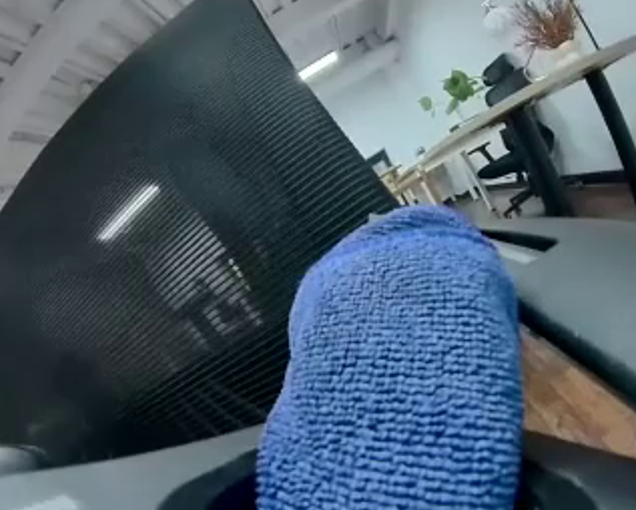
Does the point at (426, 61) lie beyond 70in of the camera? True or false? true
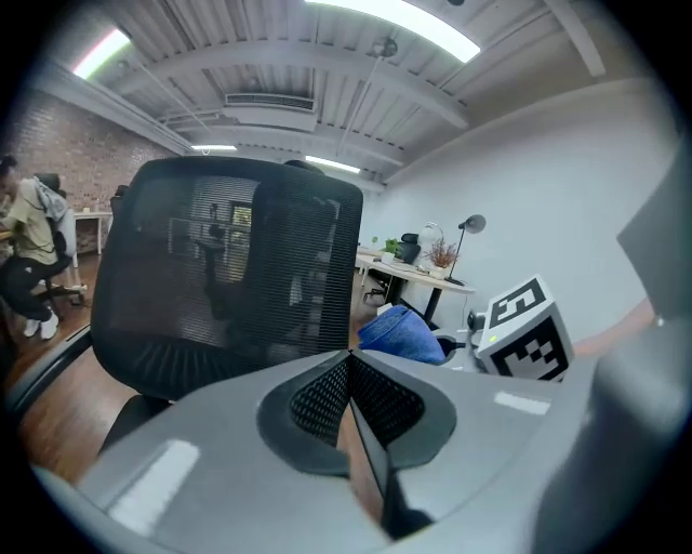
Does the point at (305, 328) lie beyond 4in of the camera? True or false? true
